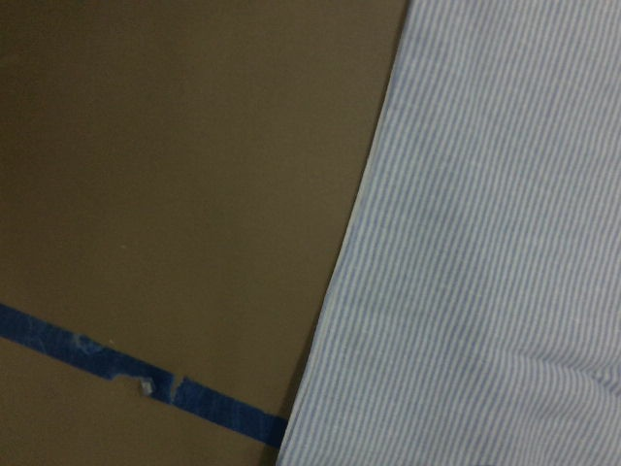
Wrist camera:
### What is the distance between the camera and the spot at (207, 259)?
Maybe 5.9 inches.

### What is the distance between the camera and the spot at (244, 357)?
Maybe 5.9 inches.

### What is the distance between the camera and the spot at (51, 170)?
Maybe 5.6 inches.

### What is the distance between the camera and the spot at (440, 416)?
Maybe 6.2 inches.

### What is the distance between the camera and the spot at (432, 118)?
Maybe 6.1 inches.

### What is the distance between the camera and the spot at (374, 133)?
Maybe 6.1 inches.

